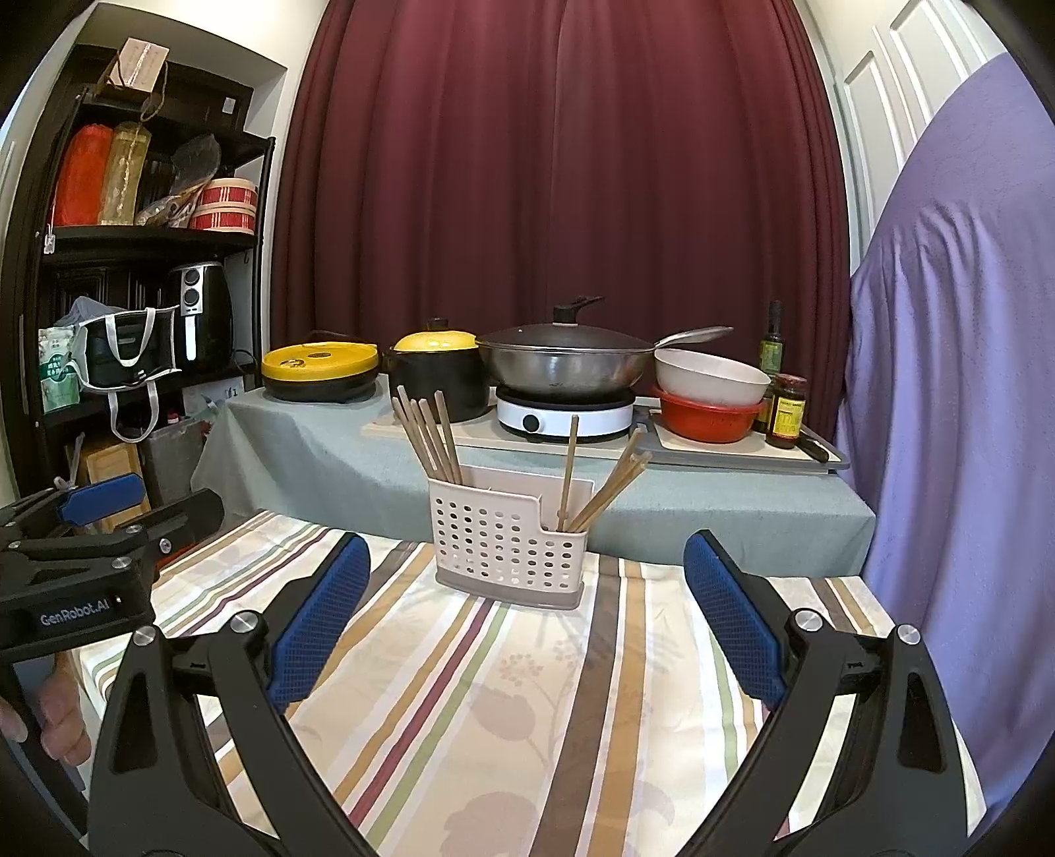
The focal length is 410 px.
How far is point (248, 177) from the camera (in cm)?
92.4
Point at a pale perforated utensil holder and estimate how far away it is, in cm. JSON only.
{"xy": [496, 552], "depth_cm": 45.1}
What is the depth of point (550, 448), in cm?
68.4
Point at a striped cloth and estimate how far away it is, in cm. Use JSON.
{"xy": [459, 724], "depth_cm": 28.0}
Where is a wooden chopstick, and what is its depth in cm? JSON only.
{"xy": [562, 516], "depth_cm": 42.8}
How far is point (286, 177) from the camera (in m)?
1.009
